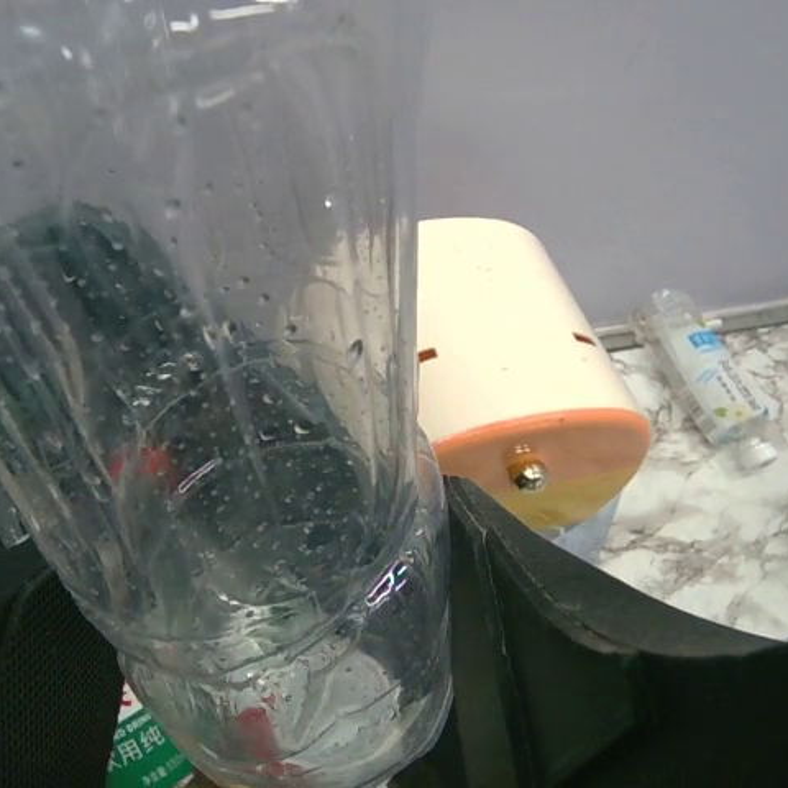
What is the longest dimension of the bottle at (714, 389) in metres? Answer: 0.200
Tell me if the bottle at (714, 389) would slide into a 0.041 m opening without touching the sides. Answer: No.
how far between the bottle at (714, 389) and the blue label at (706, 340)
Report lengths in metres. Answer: 0.056
